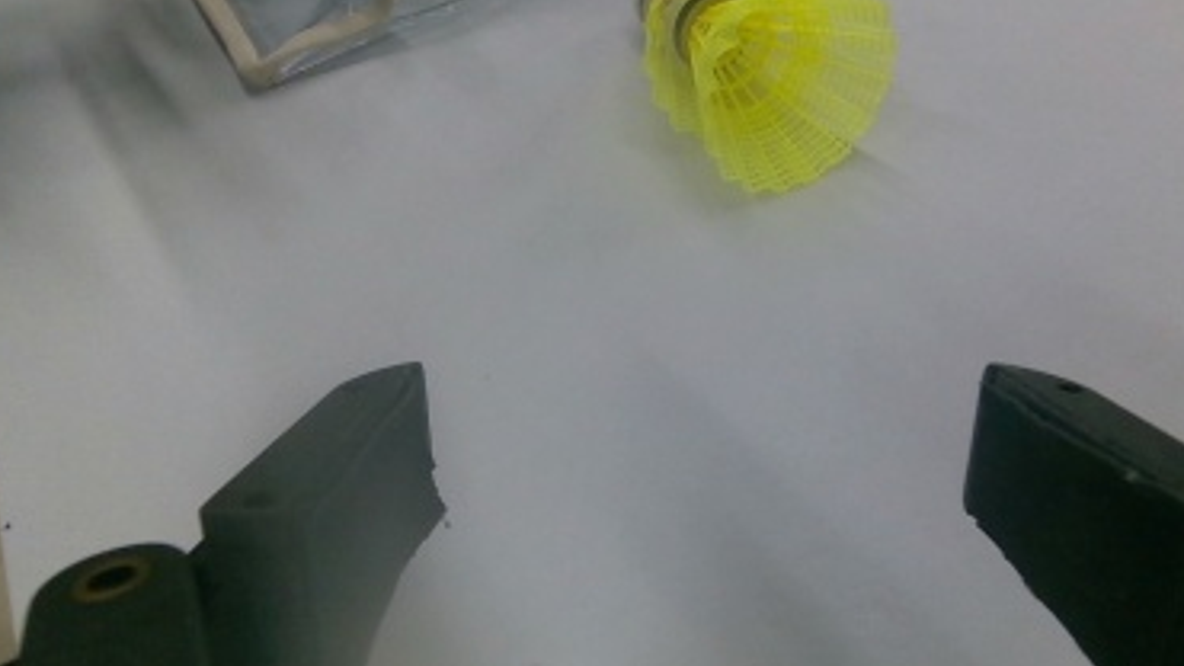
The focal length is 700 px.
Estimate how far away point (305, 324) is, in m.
0.22
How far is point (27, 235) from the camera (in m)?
0.25
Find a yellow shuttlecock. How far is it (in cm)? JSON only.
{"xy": [769, 43], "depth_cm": 23.6}
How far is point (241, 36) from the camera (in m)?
0.29
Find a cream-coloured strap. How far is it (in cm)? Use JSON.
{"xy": [257, 68], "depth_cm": 28.0}
